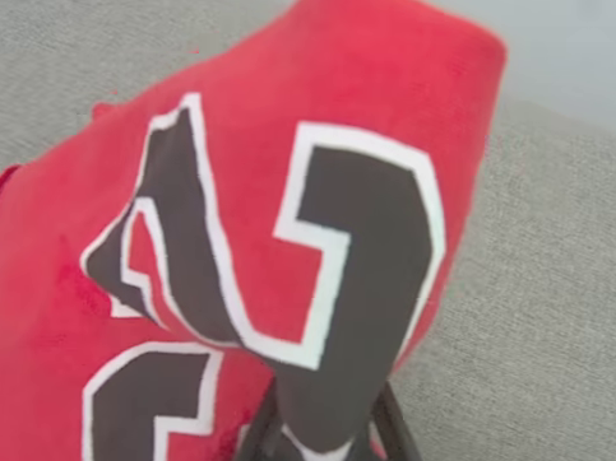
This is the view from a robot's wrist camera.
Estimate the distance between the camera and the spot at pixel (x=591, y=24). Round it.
19 inches
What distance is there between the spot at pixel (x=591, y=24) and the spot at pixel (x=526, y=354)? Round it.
13 inches
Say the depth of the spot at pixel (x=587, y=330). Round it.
11 inches
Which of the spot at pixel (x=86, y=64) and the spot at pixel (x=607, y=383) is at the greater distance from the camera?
The spot at pixel (x=86, y=64)
